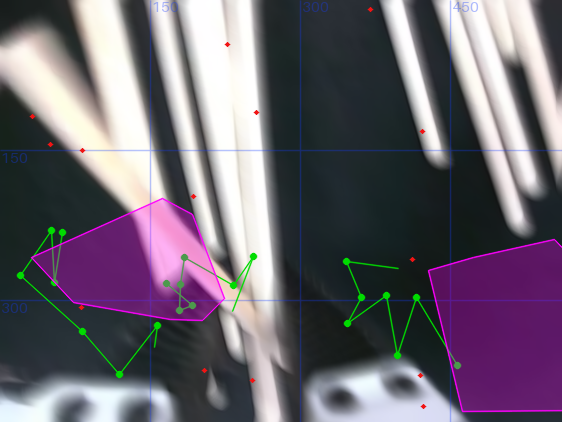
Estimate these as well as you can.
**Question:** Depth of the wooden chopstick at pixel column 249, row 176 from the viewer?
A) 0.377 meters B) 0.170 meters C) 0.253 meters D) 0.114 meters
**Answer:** D

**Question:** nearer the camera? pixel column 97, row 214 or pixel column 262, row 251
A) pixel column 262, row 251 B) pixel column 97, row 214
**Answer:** A

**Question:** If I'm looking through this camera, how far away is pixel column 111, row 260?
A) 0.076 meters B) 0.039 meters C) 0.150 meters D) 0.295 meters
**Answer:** C

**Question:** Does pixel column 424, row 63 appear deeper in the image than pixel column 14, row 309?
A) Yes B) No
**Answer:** B

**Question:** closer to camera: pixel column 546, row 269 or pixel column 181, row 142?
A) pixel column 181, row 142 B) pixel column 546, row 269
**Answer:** A

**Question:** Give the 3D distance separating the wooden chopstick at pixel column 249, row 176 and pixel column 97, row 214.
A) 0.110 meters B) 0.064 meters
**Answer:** B

